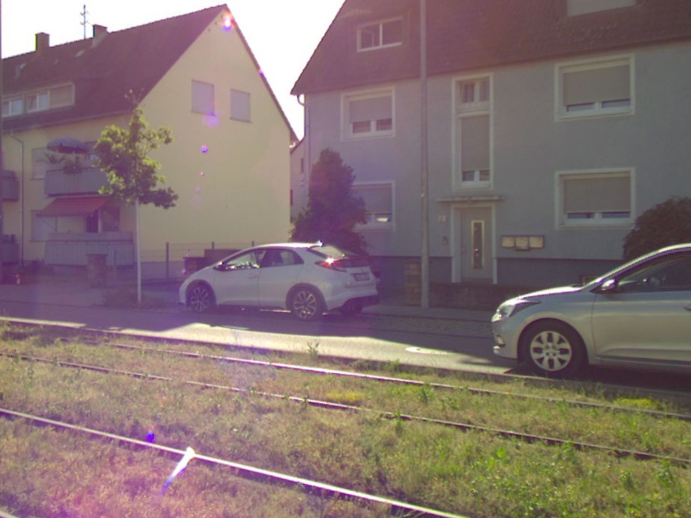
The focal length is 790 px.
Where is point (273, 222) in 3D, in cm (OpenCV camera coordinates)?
(-356, -172, 3869)

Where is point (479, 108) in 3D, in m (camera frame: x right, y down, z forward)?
(3.70, -4.19, 23.74)

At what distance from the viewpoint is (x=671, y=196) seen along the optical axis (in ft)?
69.4

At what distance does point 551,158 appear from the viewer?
22470mm

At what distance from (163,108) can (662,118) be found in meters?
18.4

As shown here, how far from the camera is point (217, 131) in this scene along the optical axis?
34797 millimetres

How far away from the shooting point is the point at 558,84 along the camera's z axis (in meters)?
22.4

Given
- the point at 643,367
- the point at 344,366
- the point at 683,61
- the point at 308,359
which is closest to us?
the point at 643,367

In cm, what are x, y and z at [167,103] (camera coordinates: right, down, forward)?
(-732, -626, 3183)

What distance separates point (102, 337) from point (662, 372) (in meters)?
8.29

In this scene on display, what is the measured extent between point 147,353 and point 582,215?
15.0 meters

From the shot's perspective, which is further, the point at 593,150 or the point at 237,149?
the point at 237,149

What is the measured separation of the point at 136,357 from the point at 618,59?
16.1 metres

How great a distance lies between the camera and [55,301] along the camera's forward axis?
21554 mm

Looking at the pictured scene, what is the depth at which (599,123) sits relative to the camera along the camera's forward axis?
21.9 meters

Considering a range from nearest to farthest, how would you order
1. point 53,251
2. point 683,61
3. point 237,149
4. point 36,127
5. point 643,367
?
point 643,367, point 683,61, point 53,251, point 36,127, point 237,149

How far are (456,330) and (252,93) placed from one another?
24526mm

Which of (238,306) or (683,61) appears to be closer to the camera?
(238,306)

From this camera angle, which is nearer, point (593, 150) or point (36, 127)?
point (593, 150)

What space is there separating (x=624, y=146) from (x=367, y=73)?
7.79 meters

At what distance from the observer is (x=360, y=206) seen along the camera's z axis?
22.3m

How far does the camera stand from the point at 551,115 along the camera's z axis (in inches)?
884

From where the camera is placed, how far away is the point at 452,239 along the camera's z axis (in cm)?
2382
